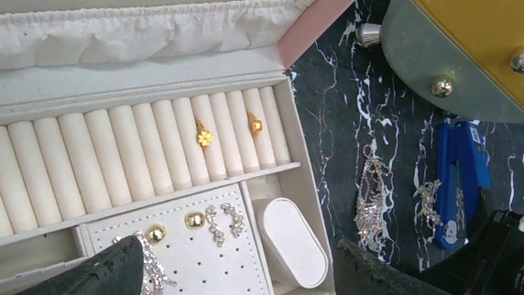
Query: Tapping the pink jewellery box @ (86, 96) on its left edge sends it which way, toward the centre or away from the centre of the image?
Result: toward the centre
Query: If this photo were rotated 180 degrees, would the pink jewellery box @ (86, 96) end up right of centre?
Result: yes
